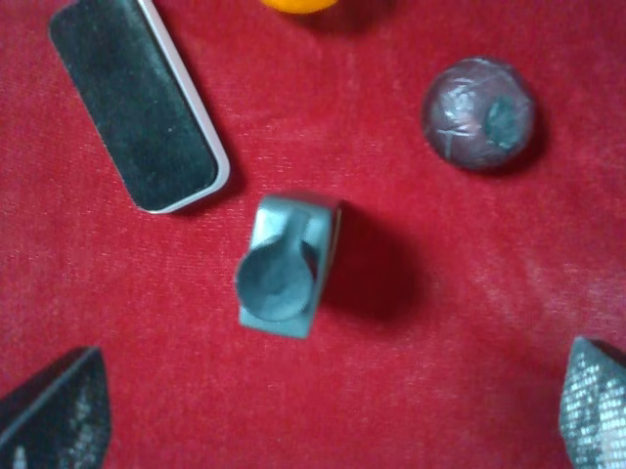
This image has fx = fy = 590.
Of point column 69, row 407 and point column 146, row 429, the one nearer the lens is point column 69, row 407.
Point column 518, row 380 sits 368 millimetres from the camera.
Looking through the camera, point column 275, row 17 is about 355 millimetres away.
The distance separating point column 518, row 380 and point column 525, row 382 is roughly 4 millimetres.
From the lens, point column 525, row 382 is about 368 millimetres away.
The scene depth at point column 78, row 296 is 386 millimetres.
In the real scene, point column 146, row 429 and point column 78, row 296 are separated by 97 millimetres, point to point.
